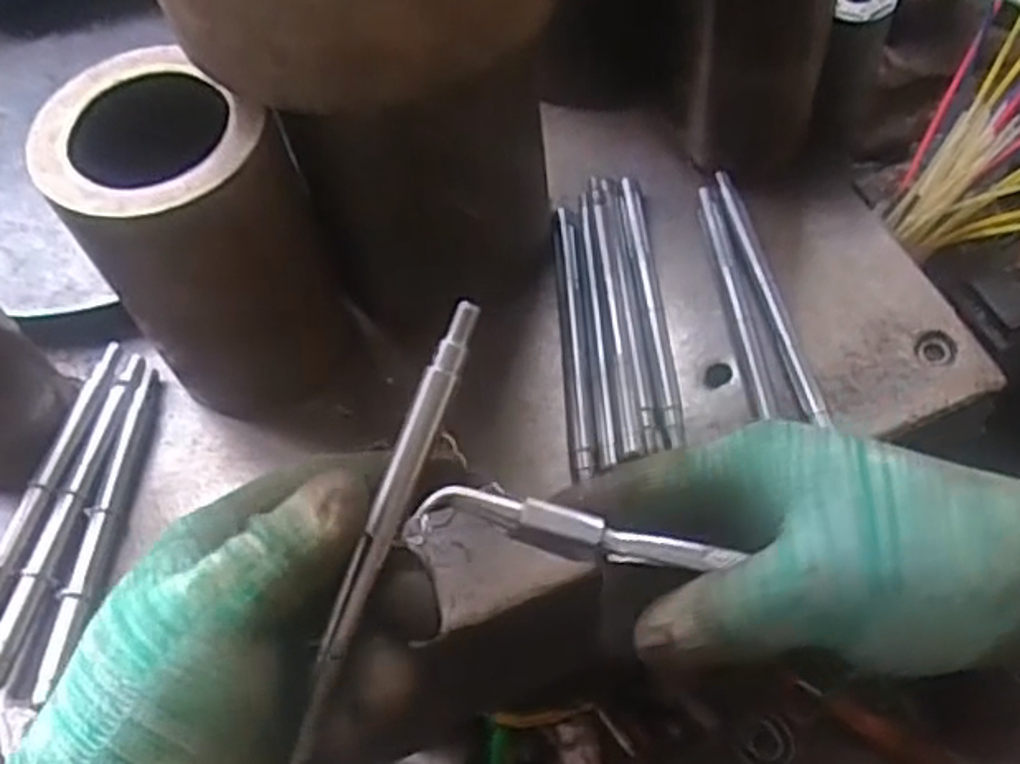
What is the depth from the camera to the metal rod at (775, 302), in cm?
46.6
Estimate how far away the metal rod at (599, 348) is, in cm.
46.1
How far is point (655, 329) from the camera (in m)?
0.464
